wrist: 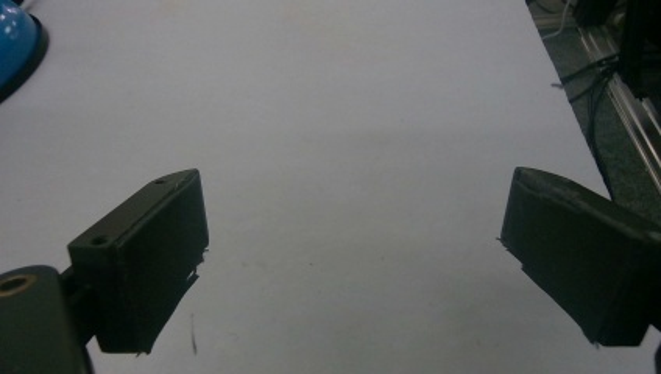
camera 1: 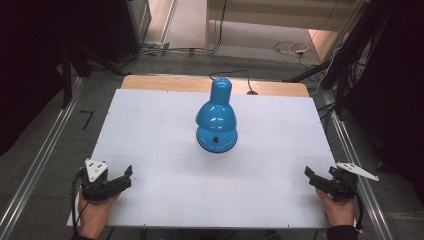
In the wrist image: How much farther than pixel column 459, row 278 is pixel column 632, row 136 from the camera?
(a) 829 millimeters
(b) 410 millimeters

a

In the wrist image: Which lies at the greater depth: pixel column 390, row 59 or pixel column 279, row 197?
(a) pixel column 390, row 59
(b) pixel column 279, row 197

a

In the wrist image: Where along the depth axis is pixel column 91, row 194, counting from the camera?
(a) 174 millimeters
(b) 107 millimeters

a

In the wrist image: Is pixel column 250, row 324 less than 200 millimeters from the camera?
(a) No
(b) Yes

b

